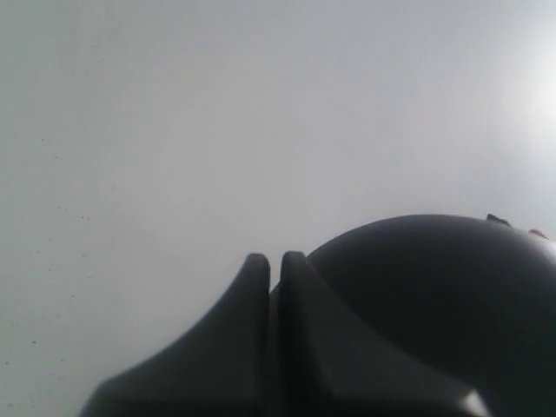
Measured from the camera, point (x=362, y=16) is 66.4 cm away.
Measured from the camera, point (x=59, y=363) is 52.2 cm away.
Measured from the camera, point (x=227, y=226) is 60.5 cm away.
